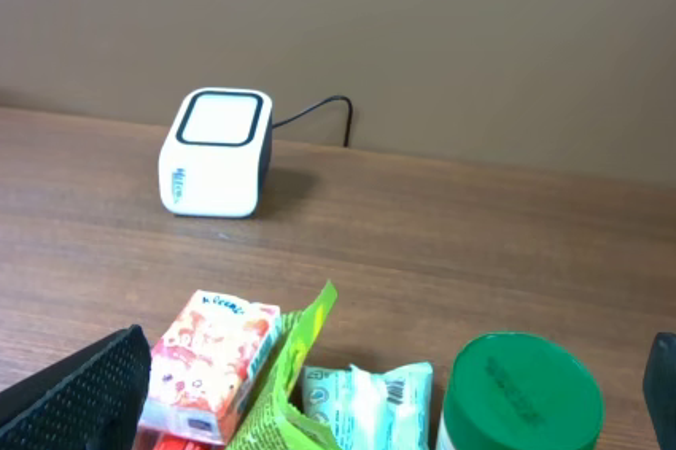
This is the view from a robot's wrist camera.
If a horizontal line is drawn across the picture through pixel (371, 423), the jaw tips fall above it.
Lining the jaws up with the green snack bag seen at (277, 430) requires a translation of 2.0 inches left and 4.8 inches down.
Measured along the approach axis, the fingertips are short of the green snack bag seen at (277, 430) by 3.1 inches.
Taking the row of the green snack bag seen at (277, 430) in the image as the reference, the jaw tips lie above it.
